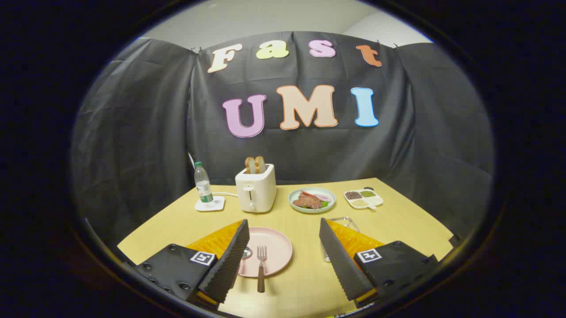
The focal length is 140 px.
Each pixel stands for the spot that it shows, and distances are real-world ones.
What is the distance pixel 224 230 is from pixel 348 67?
42.69 inches

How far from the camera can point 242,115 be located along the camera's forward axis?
32.74 inches

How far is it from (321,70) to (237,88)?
55.8 cm

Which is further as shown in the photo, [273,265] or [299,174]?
[299,174]

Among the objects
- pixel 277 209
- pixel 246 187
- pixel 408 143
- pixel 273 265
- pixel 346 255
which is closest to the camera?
pixel 346 255

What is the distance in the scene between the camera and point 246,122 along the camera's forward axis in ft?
2.765

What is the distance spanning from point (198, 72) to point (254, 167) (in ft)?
3.323

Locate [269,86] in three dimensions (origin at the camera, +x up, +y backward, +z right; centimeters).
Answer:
(55.4, -76.5, -9.8)

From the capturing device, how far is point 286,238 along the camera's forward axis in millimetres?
357

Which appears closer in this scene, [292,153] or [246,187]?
[246,187]

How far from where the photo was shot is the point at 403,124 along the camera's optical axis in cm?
67.3

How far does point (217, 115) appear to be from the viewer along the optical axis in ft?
2.745

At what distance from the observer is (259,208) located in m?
0.540

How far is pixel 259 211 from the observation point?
21.33 inches

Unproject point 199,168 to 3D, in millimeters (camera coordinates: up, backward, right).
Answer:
(-16, -538, -365)

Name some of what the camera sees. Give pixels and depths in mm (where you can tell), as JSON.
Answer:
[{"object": "round pink plate", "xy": [276, 244], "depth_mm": 356}, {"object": "metal spoon", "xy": [246, 252]}, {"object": "pale yellow wooden table", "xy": [398, 221], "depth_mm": 374}, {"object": "wire cutlery holder", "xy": [342, 221]}, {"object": "white coaster", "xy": [209, 204], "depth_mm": 575}, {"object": "clear plastic water bottle", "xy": [203, 183]}]

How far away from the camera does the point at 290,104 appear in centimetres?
79.0

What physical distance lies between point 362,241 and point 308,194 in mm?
544
